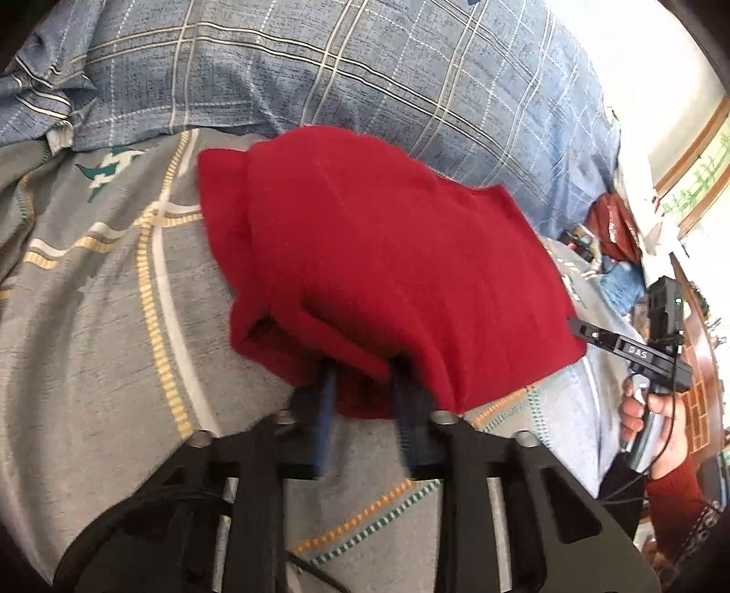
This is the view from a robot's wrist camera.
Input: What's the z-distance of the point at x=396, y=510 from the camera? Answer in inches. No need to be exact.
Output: 4 inches.
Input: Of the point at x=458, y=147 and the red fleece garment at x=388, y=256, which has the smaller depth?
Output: The red fleece garment at x=388, y=256.
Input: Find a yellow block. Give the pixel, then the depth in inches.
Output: Not found.
